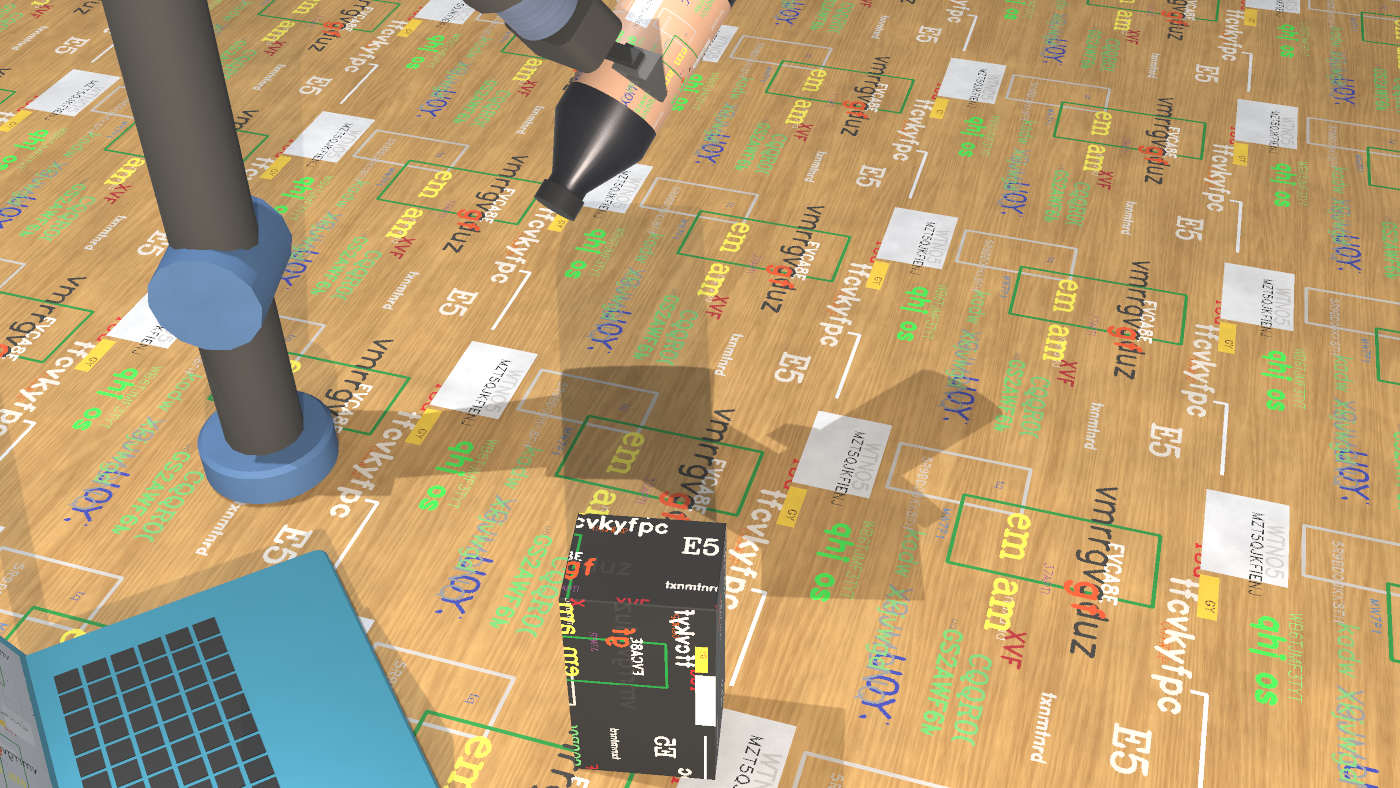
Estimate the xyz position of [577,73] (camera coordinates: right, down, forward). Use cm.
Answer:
(-7.8, -20.5, 95.1)

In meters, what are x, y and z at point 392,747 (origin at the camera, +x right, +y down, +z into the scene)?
(-0.202, 0.232, 0.980)

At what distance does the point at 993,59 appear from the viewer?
1692 millimetres

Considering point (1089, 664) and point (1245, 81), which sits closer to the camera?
point (1089, 664)

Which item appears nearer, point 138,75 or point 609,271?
point 138,75

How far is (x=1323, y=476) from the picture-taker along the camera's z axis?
3.884 ft

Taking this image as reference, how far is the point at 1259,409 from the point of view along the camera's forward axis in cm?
124.4

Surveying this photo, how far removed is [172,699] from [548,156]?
2.387 ft

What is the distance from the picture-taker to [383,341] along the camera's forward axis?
131.6 centimetres

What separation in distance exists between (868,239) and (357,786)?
72.7 cm

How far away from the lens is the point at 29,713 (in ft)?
3.229

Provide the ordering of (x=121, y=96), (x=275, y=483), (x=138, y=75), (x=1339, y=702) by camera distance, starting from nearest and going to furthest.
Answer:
(x=138, y=75)
(x=1339, y=702)
(x=275, y=483)
(x=121, y=96)

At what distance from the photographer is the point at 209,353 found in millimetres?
1094

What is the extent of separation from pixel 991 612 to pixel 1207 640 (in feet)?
0.498

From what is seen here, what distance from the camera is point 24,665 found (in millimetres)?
1026

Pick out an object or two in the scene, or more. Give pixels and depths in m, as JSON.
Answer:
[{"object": "box", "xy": [645, 644], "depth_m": 0.888}]

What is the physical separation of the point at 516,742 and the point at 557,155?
38.9 centimetres

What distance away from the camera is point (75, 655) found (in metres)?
1.038
